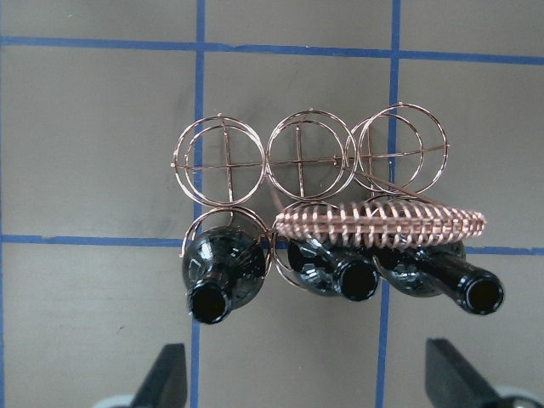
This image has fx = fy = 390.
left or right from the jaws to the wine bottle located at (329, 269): right
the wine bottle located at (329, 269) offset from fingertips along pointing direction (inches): 4.6
